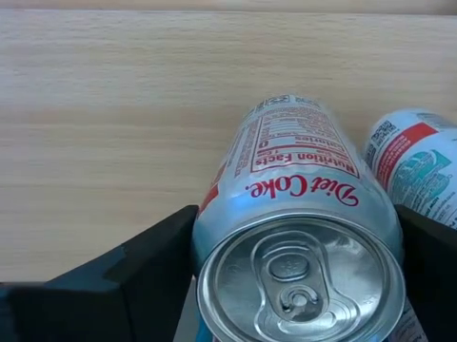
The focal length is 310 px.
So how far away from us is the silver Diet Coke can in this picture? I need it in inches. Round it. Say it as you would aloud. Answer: three inches
